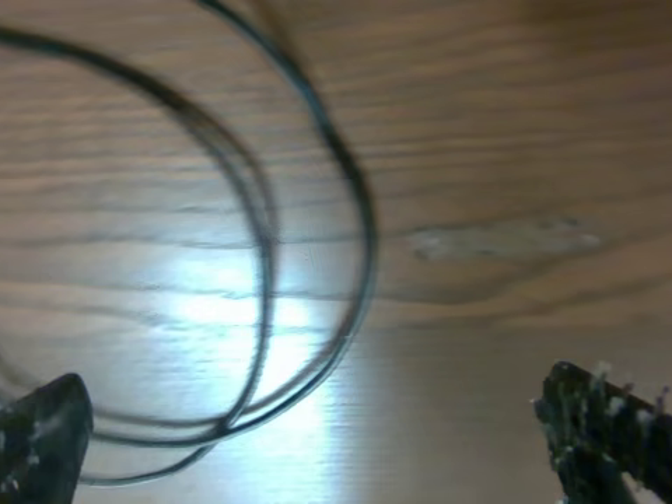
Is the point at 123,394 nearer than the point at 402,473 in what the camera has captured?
Yes

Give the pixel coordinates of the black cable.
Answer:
(367, 245)

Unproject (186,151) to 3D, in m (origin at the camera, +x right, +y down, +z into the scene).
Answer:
(-0.062, -0.042, 0.184)

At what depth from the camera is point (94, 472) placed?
255 mm

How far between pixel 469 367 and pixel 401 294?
0.06m

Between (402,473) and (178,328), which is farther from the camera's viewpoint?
(402,473)

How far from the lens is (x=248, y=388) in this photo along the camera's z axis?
0.767 ft

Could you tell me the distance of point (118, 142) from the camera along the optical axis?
7.14 inches

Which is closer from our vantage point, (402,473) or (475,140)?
(475,140)

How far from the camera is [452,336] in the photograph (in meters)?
0.23

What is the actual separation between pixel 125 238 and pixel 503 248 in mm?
169

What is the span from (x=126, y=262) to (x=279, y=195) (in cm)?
7.8

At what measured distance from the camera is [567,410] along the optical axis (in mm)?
89

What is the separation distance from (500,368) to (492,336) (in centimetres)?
2.0

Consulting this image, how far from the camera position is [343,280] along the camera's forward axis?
0.691ft

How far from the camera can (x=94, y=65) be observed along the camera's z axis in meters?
0.17

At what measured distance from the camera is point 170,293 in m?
0.21

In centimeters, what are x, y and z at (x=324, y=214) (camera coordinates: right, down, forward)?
(-0.5, -1.6, 19.8)
